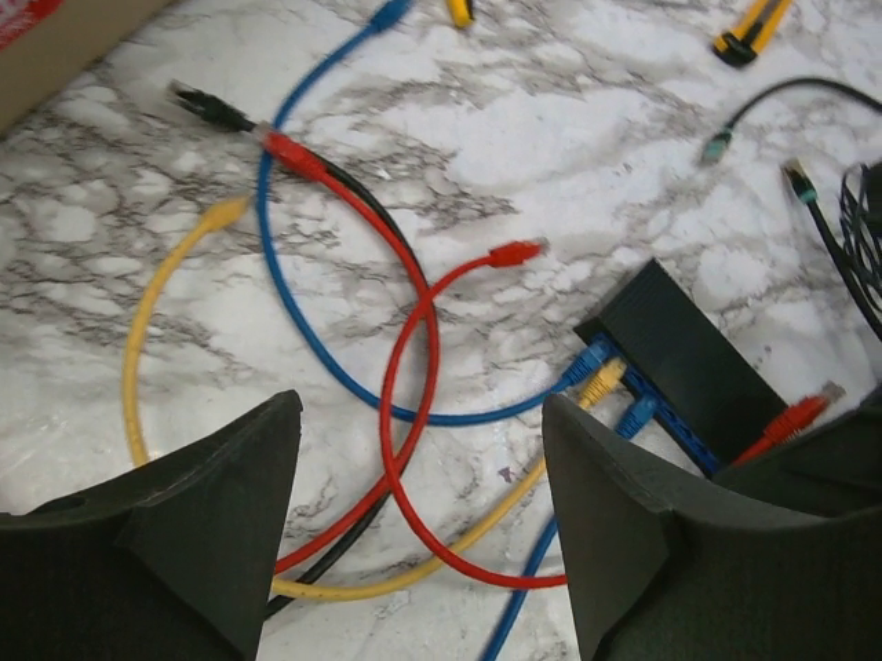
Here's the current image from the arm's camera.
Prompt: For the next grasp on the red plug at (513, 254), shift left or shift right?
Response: Should be right.

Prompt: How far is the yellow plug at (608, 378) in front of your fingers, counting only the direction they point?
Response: Estimated 10.7 cm.

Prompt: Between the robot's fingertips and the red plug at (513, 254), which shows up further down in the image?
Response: In the image, the robot's fingertips appear further down.

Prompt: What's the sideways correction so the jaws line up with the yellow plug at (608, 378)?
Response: Something like 10.4 cm right.

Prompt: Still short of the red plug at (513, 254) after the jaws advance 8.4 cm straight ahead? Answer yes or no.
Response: yes

